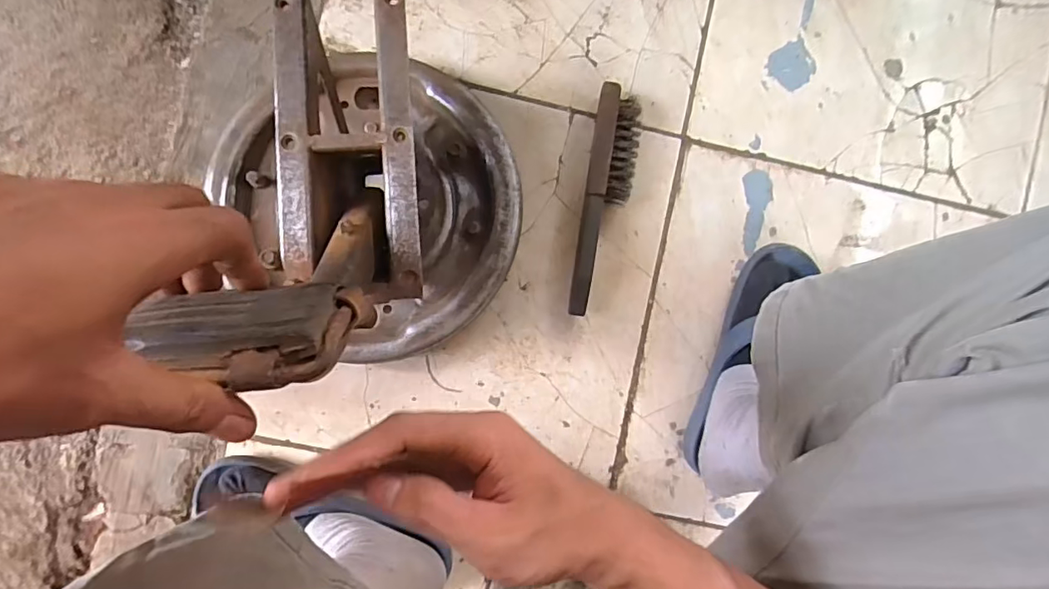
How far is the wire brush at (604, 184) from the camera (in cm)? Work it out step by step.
Edge pixels: (618, 83), (585, 314)
True size across the line of sight ≈ 24.2 cm
Size in the image = √((618 − 585)² + (314 − 83)²) = 233 px
Focal length ≈ 540 px
Distance = focal length × true size ÷ size in the image = 540 × 24.2 ÷ 233 = 56.1 cm
